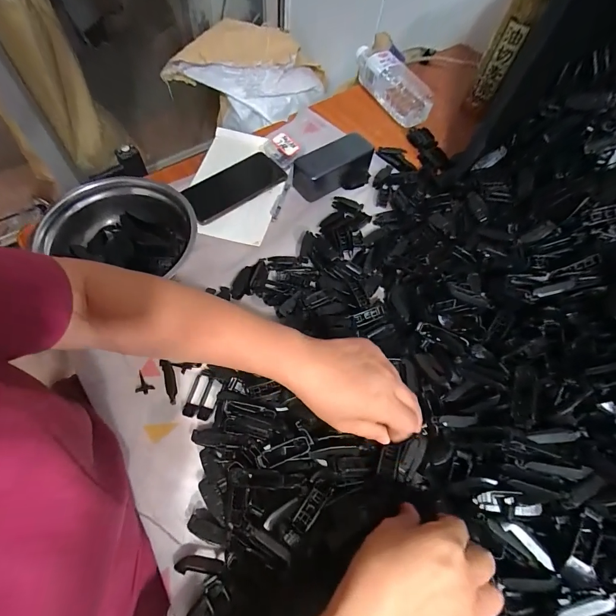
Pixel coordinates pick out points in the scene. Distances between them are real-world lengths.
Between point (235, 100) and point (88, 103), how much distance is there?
21.66 inches

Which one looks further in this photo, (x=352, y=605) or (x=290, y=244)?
(x=290, y=244)

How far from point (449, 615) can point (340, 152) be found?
21.64 inches

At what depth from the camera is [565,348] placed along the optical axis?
1.108ft

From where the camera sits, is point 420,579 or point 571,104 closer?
point 420,579

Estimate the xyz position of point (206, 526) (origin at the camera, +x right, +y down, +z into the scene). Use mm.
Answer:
(-103, 220, 322)

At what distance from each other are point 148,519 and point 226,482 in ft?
0.278

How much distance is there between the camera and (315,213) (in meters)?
0.536

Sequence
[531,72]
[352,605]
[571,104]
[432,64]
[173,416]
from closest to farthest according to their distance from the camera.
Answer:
[352,605] → [173,416] → [531,72] → [571,104] → [432,64]

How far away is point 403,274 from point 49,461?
429mm

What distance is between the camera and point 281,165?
0.563 m

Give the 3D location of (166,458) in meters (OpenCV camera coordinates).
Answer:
(-0.156, 0.165, 0.350)

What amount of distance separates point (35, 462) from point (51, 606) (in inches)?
3.11

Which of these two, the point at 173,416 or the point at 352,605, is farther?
the point at 173,416

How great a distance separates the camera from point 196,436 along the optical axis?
353mm

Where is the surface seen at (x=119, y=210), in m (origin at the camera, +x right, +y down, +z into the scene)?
(-0.273, -0.140, 0.471)

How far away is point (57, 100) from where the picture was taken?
105.2 cm

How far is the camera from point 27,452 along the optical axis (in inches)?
7.11

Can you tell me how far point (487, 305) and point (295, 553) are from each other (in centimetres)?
32.9

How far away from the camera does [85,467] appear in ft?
0.717

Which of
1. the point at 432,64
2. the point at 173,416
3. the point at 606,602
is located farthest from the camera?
the point at 432,64

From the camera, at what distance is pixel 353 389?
0.898ft

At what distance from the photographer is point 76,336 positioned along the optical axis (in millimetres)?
273
